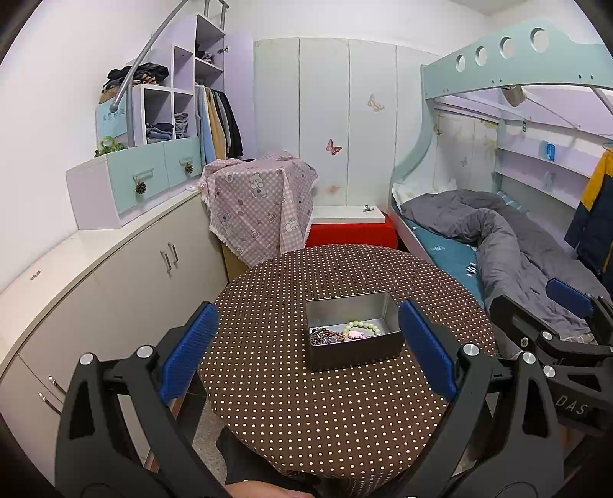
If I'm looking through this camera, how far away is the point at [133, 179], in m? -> 0.74 m from the camera.
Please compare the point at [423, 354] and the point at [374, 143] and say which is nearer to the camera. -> The point at [423, 354], it seems.
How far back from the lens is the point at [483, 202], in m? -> Roughly 1.36 m.
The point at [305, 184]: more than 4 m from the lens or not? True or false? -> false
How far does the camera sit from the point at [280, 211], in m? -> About 1.23 m.
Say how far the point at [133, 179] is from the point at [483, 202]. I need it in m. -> That's roughly 2.07 m.
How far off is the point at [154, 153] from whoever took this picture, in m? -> The depth is 0.84 m.
